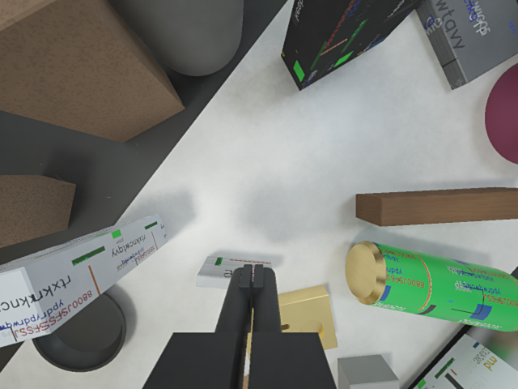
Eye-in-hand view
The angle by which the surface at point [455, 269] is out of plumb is 33°.
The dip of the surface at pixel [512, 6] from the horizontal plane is 0°.
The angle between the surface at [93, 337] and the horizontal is 0°.
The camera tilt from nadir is 6°.
